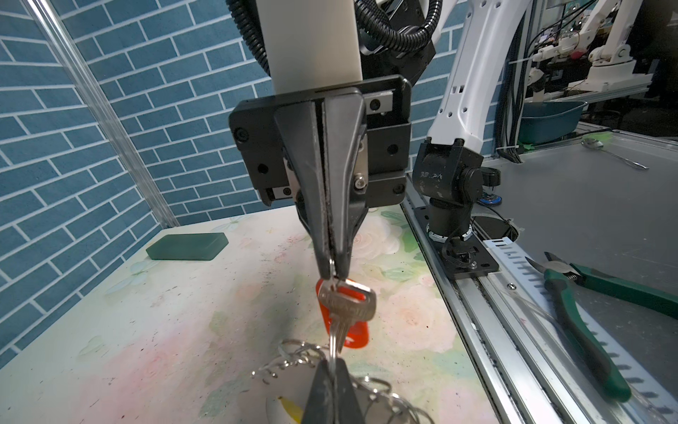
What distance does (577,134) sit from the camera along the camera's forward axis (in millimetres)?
631

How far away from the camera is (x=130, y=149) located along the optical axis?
66.3 centimetres

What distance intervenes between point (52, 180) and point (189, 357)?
0.510m

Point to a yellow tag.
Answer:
[290,407]

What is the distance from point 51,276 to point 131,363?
0.329 metres

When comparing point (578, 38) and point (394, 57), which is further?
point (578, 38)

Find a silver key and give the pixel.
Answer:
(346, 308)

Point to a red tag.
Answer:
(355, 338)

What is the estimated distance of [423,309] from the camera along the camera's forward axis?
0.314m

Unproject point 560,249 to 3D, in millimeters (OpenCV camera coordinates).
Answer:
(334, 24, 344)

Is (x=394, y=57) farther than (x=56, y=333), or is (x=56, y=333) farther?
(x=56, y=333)

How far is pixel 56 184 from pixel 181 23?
42.4 cm

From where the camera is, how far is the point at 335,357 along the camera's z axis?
92 millimetres

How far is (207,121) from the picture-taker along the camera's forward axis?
0.628 metres

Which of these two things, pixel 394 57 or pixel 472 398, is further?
pixel 472 398

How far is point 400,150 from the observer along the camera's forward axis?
0.133 meters

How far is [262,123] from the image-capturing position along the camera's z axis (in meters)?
0.116

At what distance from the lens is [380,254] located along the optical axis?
0.420 m

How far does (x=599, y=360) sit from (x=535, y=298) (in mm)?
88

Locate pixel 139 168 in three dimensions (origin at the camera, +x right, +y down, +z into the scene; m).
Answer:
(-0.547, -0.172, 0.685)
